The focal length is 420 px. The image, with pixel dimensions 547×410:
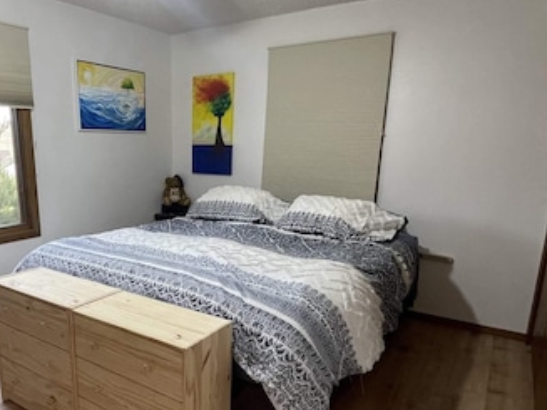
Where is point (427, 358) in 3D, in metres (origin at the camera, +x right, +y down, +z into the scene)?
(0.93, 0.99, 2.79)

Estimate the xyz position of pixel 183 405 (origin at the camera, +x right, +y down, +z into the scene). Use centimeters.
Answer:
(-32, 69, 135)

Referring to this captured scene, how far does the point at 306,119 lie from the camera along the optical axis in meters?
3.58

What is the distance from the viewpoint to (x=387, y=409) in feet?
7.22

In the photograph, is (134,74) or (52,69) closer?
(52,69)

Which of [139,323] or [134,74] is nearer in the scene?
[139,323]

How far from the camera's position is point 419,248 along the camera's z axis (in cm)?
331

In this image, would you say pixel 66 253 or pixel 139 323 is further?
pixel 66 253

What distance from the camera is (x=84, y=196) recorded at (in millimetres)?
3307

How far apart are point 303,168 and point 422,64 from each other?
108 cm

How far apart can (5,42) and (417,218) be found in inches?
123

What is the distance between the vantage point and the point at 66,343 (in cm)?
160

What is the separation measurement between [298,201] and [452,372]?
4.85 ft

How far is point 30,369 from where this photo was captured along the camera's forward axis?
176 centimetres

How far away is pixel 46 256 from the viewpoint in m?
2.14

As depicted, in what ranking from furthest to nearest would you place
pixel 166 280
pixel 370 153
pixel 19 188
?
pixel 370 153
pixel 19 188
pixel 166 280

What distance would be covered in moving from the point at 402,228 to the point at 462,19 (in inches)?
54.8

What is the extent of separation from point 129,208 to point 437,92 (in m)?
2.62

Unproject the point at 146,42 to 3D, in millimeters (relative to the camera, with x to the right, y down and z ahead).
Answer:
(-1181, -1442, 3796)

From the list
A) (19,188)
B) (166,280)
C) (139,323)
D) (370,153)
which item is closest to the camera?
(139,323)

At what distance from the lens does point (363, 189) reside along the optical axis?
11.3ft

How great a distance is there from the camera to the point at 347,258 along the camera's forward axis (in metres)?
2.43

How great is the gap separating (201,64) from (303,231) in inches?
76.8
